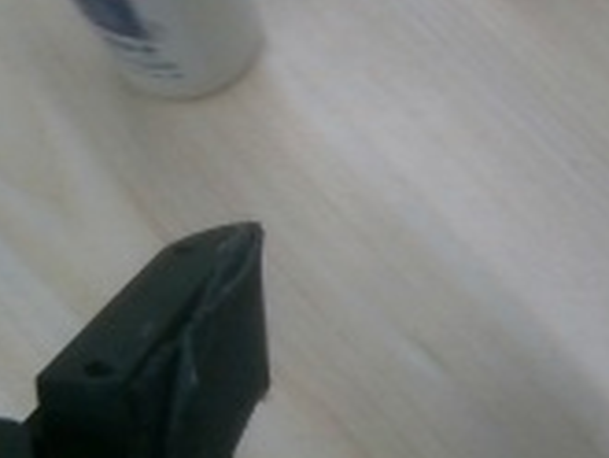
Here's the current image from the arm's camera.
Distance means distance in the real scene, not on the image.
Measured point to point, the spot at (592, 216) and the spot at (182, 24) are 84 mm apart.
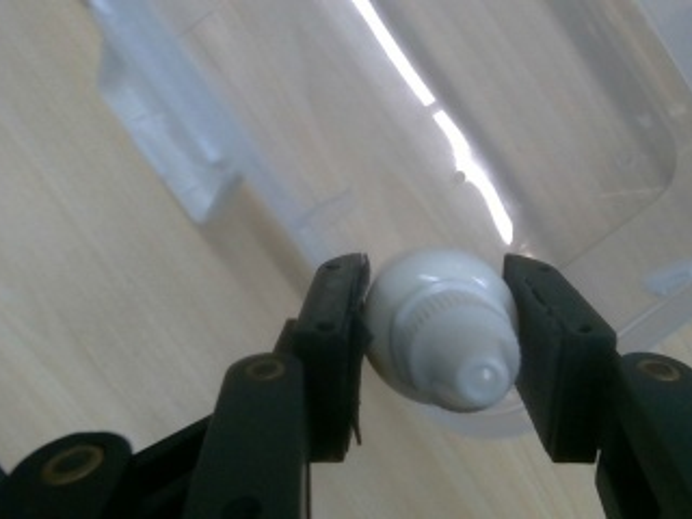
Measured point to point, the spot at (20, 334) and the white tube at pixel (440, 329) are 262 mm apart.
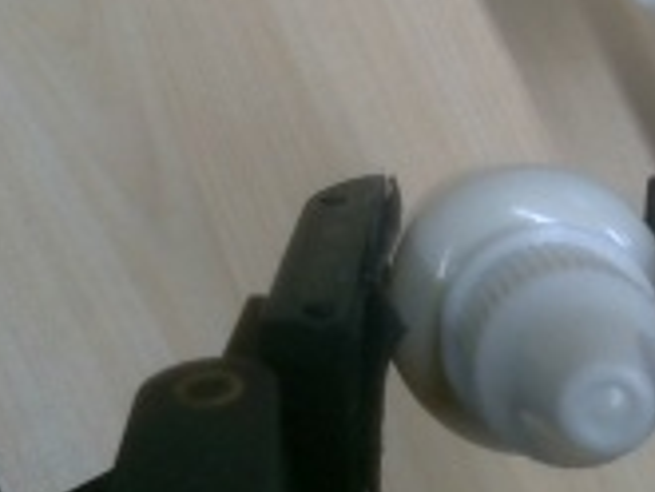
Measured point to point, the small white tube at pixel (529, 315) and the spot at (53, 77) are 172 mm apart.
